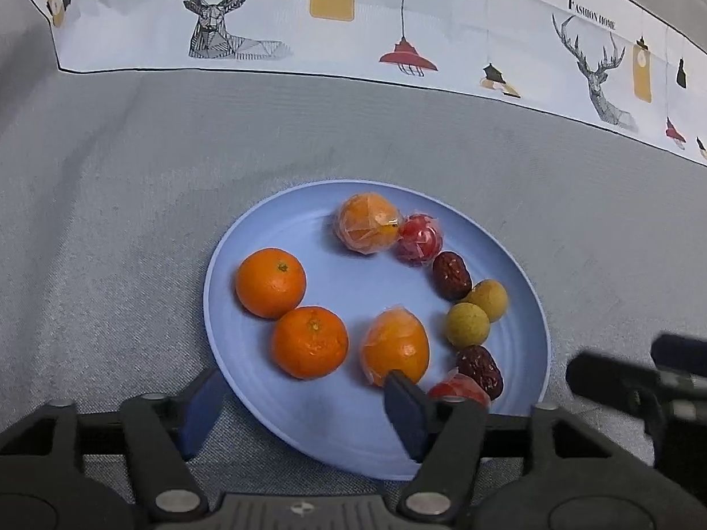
Prompt: With x increasing to the right across the image, is the x-coordinate of the red fruit at [418, 244] greater than that of the small orange at [310, 342]?
Response: Yes

Prompt: With x set to the red fruit at [418, 244]'s center column, would img[:, :x] contain the small orange at [310, 342]'s center?
Response: Yes

